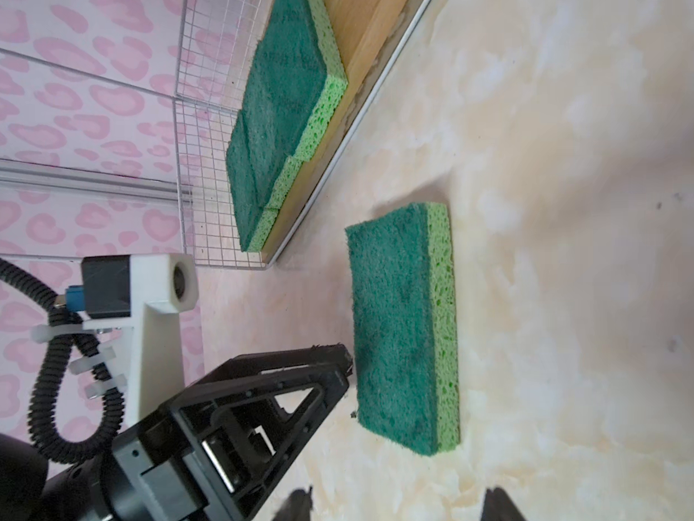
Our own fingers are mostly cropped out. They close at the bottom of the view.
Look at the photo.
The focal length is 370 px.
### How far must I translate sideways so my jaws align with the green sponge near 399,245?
Best guess: 0.5 cm right.

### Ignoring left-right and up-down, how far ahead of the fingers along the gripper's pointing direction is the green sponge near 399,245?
12.2 cm or so.

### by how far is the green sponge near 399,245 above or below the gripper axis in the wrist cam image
Offset is 2.3 cm up.

